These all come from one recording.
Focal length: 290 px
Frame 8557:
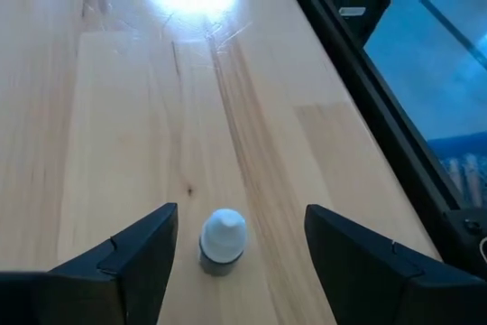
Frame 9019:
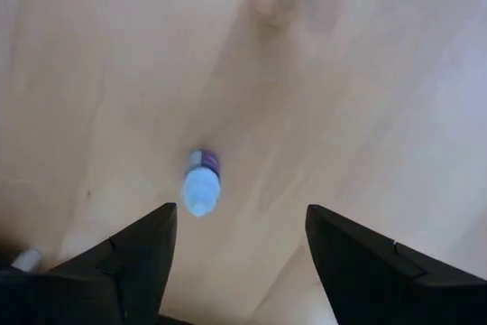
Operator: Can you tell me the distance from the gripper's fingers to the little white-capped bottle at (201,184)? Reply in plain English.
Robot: Distance from the fingertips to the little white-capped bottle at (201,184): 0.032 m.
